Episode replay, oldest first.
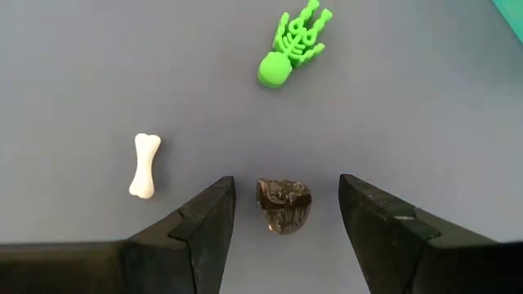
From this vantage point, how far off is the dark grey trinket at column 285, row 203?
3.9 in.
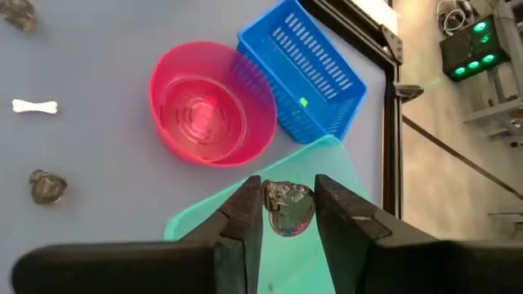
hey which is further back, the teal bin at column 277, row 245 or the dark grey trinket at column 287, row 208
The teal bin.
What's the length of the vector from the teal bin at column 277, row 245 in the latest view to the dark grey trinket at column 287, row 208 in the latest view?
7.6 in.
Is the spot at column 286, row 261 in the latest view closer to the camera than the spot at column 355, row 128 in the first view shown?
No.
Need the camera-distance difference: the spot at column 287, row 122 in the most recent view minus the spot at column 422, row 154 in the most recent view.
-69.0 in.
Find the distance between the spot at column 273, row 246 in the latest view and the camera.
10.6 in.
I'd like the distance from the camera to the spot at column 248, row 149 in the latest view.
10.2 in.
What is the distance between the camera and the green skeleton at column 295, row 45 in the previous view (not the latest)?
3.8 in.
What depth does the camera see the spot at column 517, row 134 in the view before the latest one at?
4.5 in.
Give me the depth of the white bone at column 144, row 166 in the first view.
4.0 in.
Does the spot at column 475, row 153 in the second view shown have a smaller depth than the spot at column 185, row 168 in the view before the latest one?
No.
